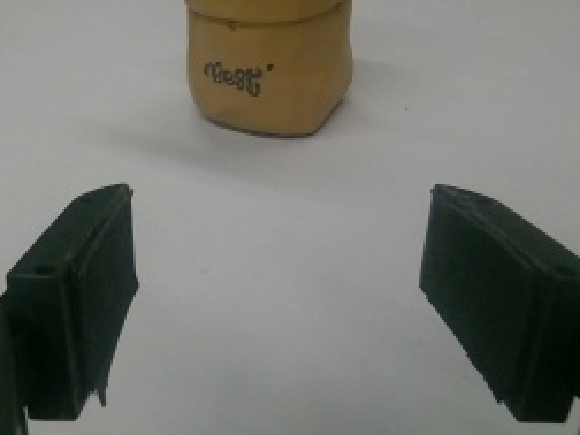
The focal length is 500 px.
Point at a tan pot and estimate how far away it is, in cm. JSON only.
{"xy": [268, 56], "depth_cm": 21.8}
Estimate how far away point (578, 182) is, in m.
0.20
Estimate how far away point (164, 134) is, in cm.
26.6
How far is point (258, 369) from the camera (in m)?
0.15
